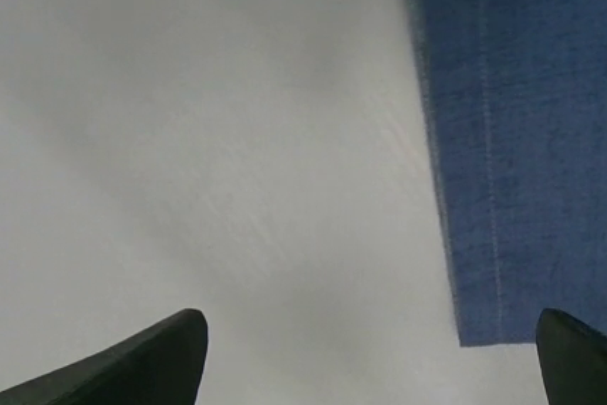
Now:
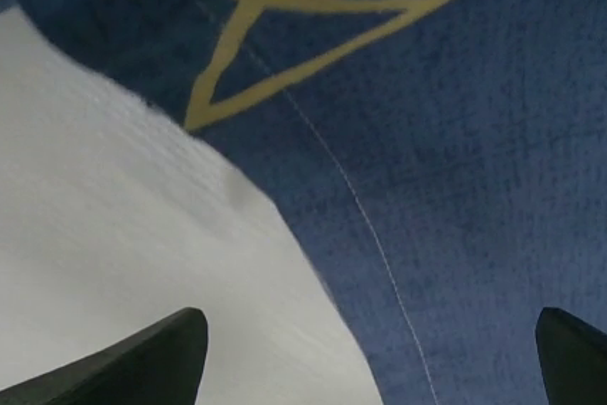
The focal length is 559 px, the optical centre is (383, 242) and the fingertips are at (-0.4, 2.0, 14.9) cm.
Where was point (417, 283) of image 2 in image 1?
[507, 181]
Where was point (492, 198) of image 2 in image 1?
[576, 108]
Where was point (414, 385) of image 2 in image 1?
[484, 285]
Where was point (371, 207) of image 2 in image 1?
[492, 101]
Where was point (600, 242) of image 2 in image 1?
out of view
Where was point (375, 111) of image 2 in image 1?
[521, 11]
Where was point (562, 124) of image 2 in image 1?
out of view
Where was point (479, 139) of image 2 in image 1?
[576, 55]
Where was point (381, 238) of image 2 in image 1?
[492, 132]
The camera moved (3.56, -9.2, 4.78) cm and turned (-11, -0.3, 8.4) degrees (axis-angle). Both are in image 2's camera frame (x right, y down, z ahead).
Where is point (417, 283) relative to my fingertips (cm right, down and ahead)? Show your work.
Match in image 1: (507, 181)
Lens distortion: small
With the camera's turn undone = (507, 181) rotated by (11, 0.3, -8.4) degrees = (497, 50)
Parallax in y = 50 - 283 = -233 px
Pixels from centre = 50 - 242 = -192 px
Depth = (focal length * move down - pixels from centre * move ahead) / parallax = (559 * (-9.2) - (-192) * 4.78) / (-233) = (-5142.8 - (-917.76)) / (-233) = -4225.04 / (-233) = 18.1 cm
Right of the camera = (x - centre x) * depth / focal length = (417 - 383) * 18.1 / 559 = 1.1 cm
Down from the camera = (y - centre y) * depth / focal length = (283 - 242) * 18.1 / 559 = 1.3 cm
From the fingertips = (right, down, depth) - fingertips = (1.1, 1.3, 18.1) - (-0.4, 2.0, 14.9) = (1.5, -0.7, 3.2) cm
Would closing now pinch that exact spot? no
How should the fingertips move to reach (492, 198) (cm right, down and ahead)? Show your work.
Match in image 1: (576, 108)
Lens distortion: small
With the camera's turn undone = (576, 108) rotated by (11, 0.3, -8.4) degrees = (562, -43)
Parallax in y = -43 - 198 = -241 px
Pixels from centre = -43 - 242 = -285 px
Depth = (focal length * move down - pixels from centre * move ahead) / parallax = (559 * (-9.2) - (-285) * 4.78) / (-241) = (-5142.8 - (-1362.3)) / (-241) = -3780.5 / (-241) = 15.7 cm
Right of the camera = (x - centre x) * depth / focal length = (492 - 383) * 15.7 / 559 = 3.1 cm
Down from the camera = (y - centre y) * depth / focal length = (198 - 242) * 15.7 / 559 = -1.2 cm
From the fingertips = (right, down, depth) - fingertips = (3.1, -1.2, 15.7) - (-0.4, 2.0, 14.9) = (3.5, -3.2, 0.8) cm
Would closing now pinch that exact spot? no
